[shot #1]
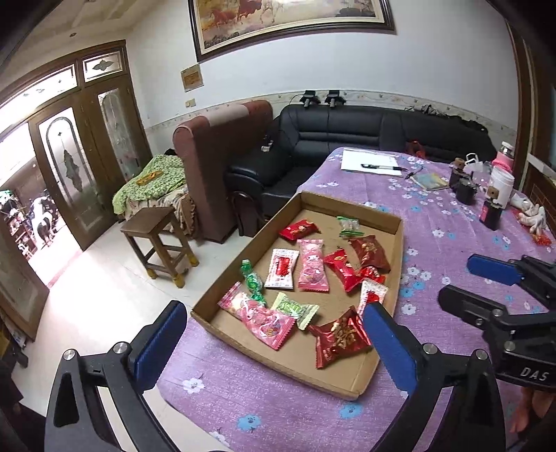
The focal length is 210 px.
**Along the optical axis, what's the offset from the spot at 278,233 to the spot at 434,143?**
about 72.2 centimeters

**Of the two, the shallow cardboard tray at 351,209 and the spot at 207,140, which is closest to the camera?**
the shallow cardboard tray at 351,209

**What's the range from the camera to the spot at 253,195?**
about 138.9 centimeters

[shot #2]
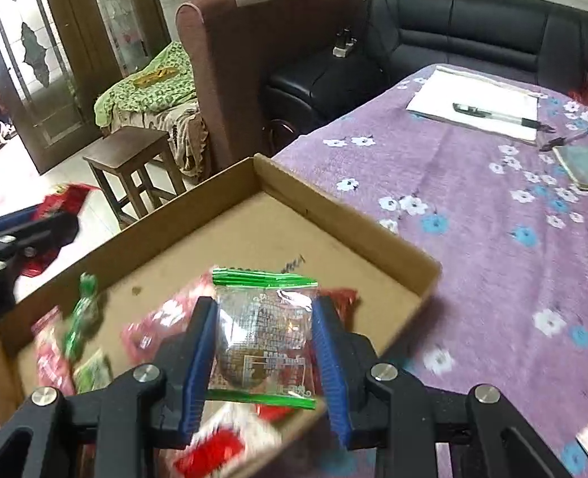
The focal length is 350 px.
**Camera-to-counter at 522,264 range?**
about 23.9 centimeters

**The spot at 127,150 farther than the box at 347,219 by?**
about 90.6 centimeters

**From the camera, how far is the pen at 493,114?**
about 40.0 centimeters

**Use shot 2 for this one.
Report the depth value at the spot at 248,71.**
about 121.8 centimeters

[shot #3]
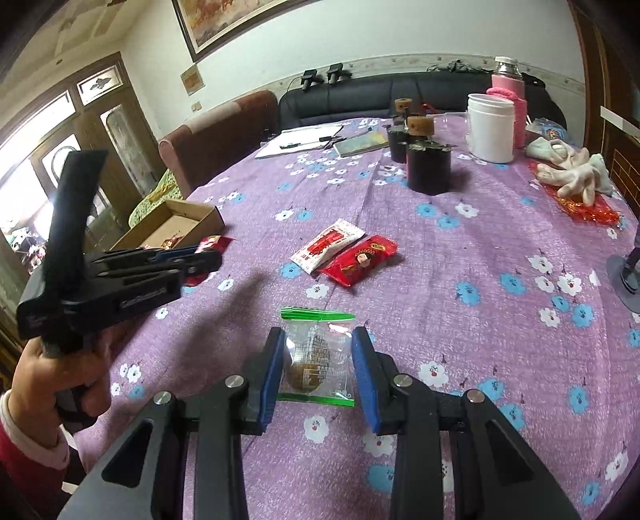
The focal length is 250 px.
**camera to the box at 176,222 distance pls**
about 40.5 centimeters

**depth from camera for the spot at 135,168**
about 234.3 centimeters

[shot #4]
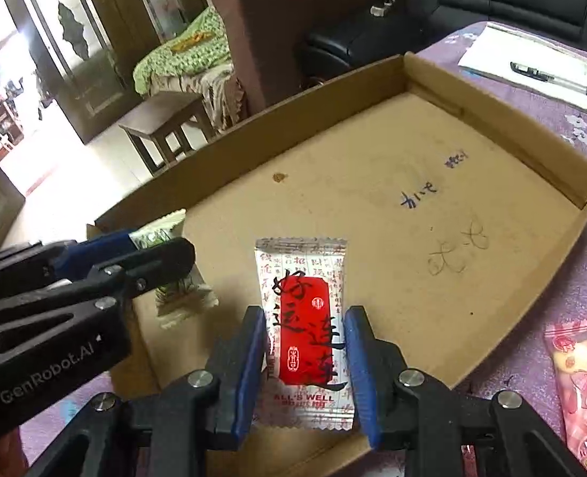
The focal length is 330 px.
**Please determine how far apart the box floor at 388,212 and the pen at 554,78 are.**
about 30.7 centimeters

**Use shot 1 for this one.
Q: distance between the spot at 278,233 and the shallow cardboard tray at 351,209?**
about 14.1 centimeters

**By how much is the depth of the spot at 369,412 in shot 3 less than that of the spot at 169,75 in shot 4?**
158.8 centimeters

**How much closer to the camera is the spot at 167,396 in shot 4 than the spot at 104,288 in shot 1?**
131.9 centimeters

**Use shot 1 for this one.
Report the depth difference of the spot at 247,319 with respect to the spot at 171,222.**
about -98.3 centimeters

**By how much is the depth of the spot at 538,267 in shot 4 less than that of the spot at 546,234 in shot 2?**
10.3 centimeters

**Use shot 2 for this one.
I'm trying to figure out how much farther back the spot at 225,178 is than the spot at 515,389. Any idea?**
about 13.7 centimeters

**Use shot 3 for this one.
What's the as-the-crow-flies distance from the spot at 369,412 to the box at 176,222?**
about 46.0 centimeters

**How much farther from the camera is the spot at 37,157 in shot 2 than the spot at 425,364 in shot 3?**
211.5 centimeters

